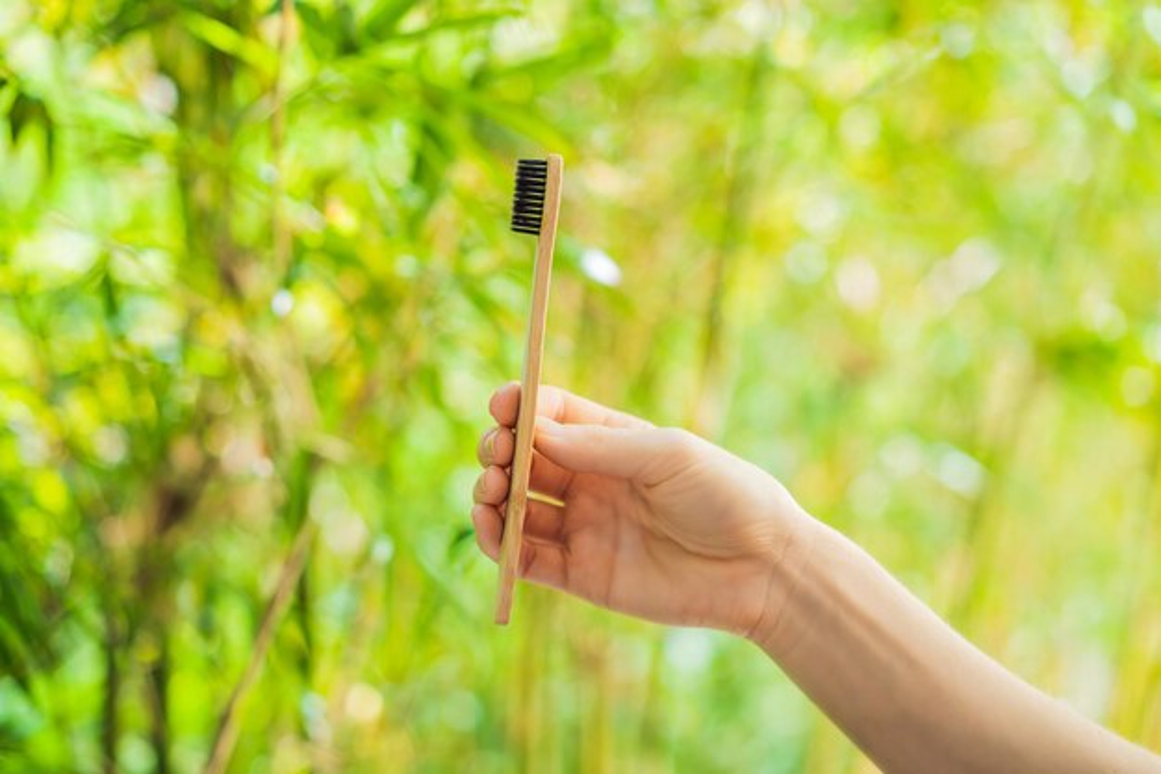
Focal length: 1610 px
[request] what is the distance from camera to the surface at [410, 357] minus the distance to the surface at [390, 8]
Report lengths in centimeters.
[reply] 14.5 cm
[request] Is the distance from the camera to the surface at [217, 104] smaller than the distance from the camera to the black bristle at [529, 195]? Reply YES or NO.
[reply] NO
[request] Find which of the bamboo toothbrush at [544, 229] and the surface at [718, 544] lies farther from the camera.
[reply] The surface at [718, 544]
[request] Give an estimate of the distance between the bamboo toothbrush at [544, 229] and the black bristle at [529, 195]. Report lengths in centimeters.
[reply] 4.9 cm
